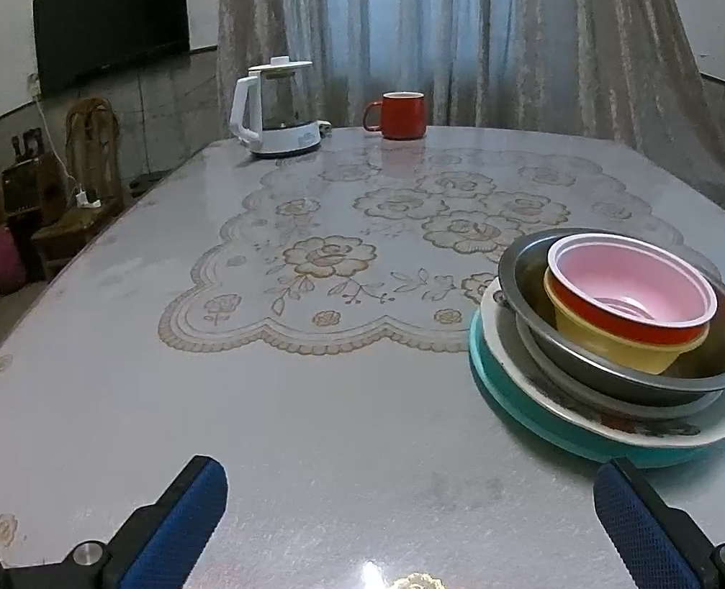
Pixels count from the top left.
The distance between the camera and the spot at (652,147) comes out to 63.3 in.
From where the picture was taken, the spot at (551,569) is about 6.4 in away.
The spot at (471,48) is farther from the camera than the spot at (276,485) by 58.2 in.
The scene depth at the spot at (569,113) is 66.7 in.
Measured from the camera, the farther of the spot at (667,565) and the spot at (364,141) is the spot at (364,141).
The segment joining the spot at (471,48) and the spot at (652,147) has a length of 36.5 in.
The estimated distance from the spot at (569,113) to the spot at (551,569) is 77.8 in.
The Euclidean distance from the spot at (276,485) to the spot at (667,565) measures 7.8 in.
